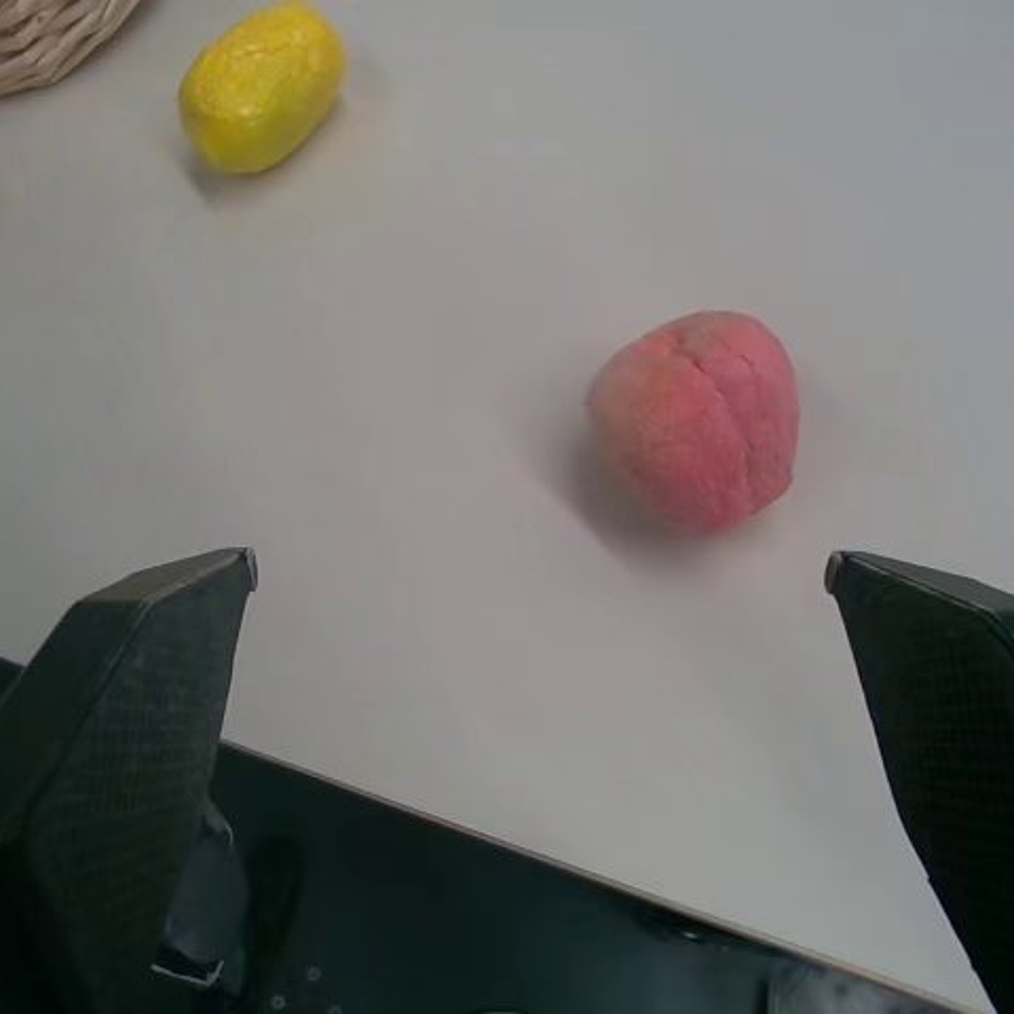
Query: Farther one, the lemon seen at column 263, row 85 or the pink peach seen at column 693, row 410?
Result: The lemon.
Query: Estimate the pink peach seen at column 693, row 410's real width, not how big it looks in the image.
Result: ~6 cm.
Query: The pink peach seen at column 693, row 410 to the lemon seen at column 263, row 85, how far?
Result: ~21 cm.
